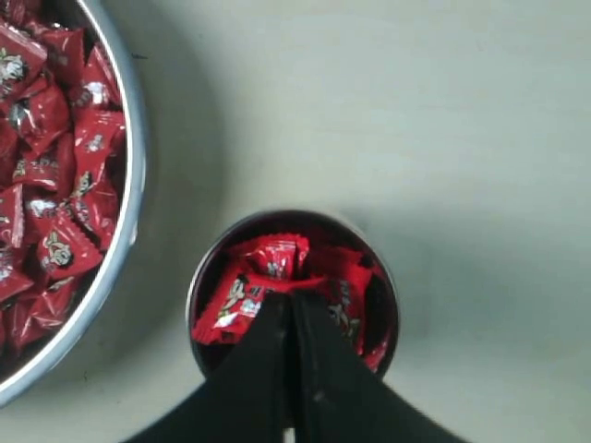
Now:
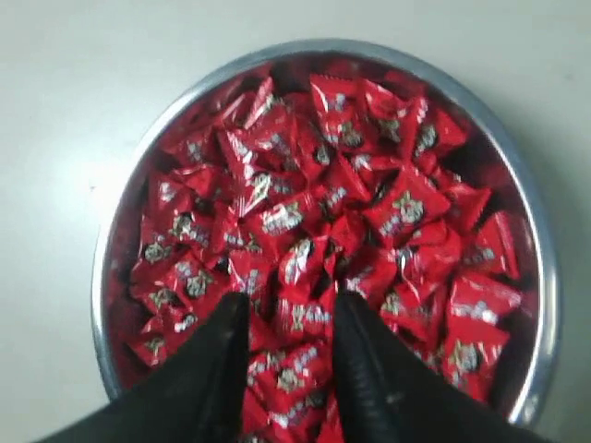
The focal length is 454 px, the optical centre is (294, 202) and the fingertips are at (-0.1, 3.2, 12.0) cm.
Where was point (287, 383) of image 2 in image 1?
out of view
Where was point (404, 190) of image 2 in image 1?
[1, 47]
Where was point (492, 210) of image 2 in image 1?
[91, 46]
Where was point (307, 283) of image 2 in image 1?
out of view
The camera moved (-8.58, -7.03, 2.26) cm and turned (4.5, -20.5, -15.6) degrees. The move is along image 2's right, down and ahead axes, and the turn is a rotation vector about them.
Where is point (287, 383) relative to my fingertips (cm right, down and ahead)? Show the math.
In image 1: out of view, so can't triangulate
Depth ≈ 22.5 cm
Right of the camera = (x - centre x) · depth / focal length = (287 - 294) · 22.5 / 454 = -0.3 cm
Down from the camera = (y - centre y) · depth / focal length = (383 - 202) · 22.5 / 454 = 9.0 cm
From the fingertips = (right, down, depth) - fingertips = (-0.3, 9.0, 22.5) - (-0.1, 3.2, 12.0) = (-0.2, 5.8, 10.5) cm
Is that point where the fingertips would close? no
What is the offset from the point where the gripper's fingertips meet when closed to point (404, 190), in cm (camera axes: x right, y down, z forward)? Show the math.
In image 1: (1, 47)
Lens distortion: small
Corrected for the turn = (1, 47) rotated by (-4.5, 20.5, 15.6) degrees = (235, 61)
Shift in x = 235 - 404 = -169 px
Pixels from centre = 235 - 294 = -59 px
Depth = (focal length · move right - pixels from centre · move ahead) / shift = (454 · (-8.58) - (-59) · 2.26) / (-169) = (-3895.32 - (-133.34)) / (-169) = -3761.98 / (-169) = 22.3 cm
Right of the camera = (x - centre x) · depth / focal length = (404 - 294) · 22.3 / 454 = 5.4 cm
Down from the camera = (y - centre y) · depth / focal length = (190 - 202) · 22.3 / 454 = -0.6 cm
From the fingertips = (right, down, depth) - fingertips = (5.4, -0.6, 22.3) - (-0.1, 3.2, 12.0) = (5.5, -3.8, 10.3) cm
Is that point where the fingertips would close? no
